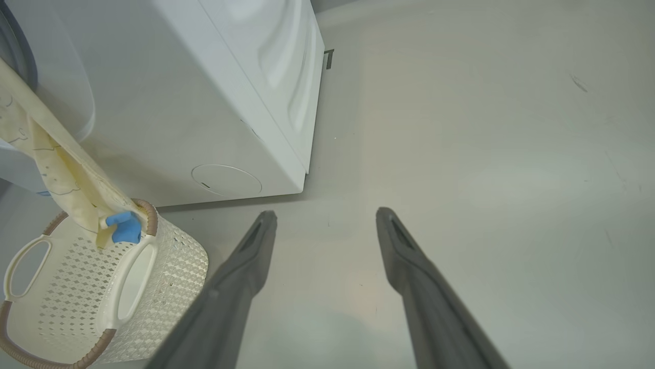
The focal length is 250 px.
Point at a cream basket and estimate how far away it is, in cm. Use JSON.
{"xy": [77, 298], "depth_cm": 45.1}
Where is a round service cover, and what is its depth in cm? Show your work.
Location: (224, 180)
Opposite edges: (190, 173), (261, 189)
Size in the image = sqrt((261 - 190)**2 + (189 - 173)**2) = 73 px
True size ~ 11.3 cm
Depth = focal length * true size / size in the image = 250 * 11.3 / 73 = 38.7 cm
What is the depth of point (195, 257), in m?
0.41
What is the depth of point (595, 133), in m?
0.36
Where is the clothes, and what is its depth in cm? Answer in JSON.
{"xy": [57, 168], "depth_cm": 32.8}
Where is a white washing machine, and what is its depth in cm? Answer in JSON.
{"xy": [204, 102], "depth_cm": 26.4}
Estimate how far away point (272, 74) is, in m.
0.37
